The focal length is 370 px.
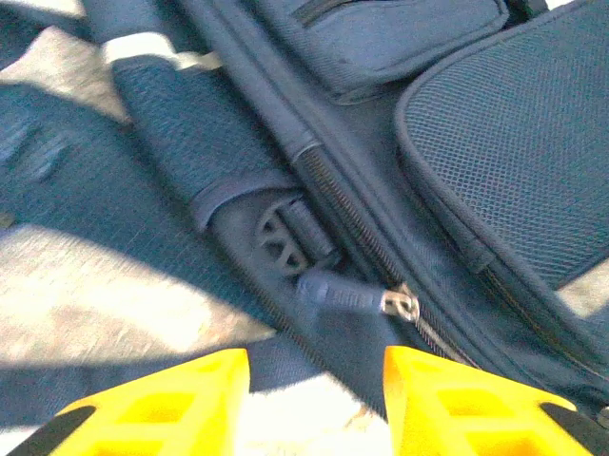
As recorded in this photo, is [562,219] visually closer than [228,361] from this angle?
No

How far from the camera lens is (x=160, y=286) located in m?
0.172

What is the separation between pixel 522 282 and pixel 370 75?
0.099 metres

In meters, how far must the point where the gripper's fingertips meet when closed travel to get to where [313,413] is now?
0.094

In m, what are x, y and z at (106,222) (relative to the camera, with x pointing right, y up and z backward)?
(-0.082, 0.002, -0.155)

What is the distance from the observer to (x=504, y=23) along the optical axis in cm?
18.5

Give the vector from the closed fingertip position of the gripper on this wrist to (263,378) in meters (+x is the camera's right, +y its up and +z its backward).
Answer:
(-0.019, -0.033, -0.072)

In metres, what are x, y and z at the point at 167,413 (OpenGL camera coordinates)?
(-0.027, -0.037, -0.074)

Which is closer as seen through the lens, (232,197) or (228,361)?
(228,361)

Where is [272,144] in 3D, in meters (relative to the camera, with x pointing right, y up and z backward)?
(-0.012, 0.035, -0.157)

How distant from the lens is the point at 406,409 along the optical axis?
0.074 m

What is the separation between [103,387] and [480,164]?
6.81 inches

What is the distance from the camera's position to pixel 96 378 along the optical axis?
151mm

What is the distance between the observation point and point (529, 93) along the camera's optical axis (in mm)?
162

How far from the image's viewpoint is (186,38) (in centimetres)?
16.6

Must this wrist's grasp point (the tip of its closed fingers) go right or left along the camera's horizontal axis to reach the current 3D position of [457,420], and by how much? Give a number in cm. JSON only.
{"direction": "right", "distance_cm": 2.3}

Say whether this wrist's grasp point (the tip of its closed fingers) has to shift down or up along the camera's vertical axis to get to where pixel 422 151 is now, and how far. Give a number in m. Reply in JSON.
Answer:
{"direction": "up", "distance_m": 0.063}

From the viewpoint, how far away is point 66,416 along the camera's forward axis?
0.062 m

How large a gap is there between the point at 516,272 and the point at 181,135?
133mm

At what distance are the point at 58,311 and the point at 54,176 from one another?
0.058 metres

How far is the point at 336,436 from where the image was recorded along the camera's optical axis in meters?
0.172

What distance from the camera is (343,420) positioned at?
17.4 centimetres

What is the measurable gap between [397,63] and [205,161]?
0.308 ft

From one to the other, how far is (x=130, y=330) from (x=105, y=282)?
0.081 feet
